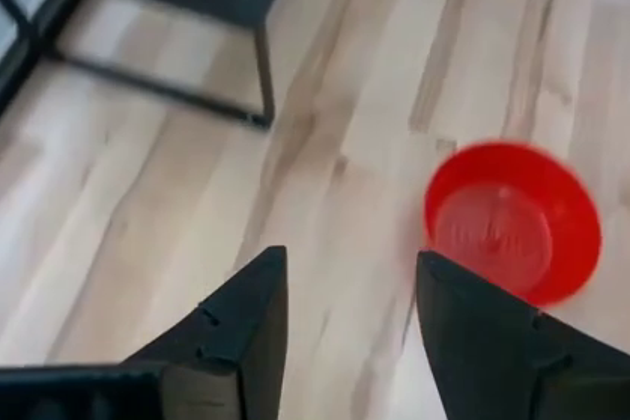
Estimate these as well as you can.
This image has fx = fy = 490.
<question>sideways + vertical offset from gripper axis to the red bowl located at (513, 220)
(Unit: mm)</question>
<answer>Right: 140 mm / down: 94 mm.</answer>
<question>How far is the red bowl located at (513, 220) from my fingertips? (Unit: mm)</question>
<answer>292 mm.</answer>
